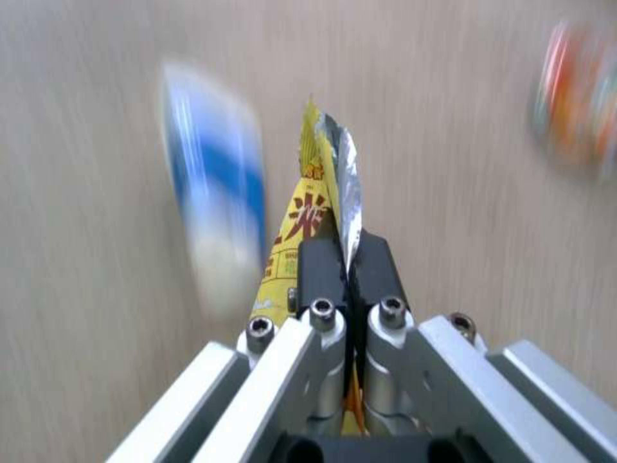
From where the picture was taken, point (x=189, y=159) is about 20.3cm away.
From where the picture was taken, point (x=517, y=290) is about 22.4cm away.
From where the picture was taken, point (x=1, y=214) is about 24.1cm away.
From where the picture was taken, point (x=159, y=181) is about 26.1cm away.
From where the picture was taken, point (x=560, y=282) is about 22.8cm away.
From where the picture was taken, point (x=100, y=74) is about 32.4cm away.
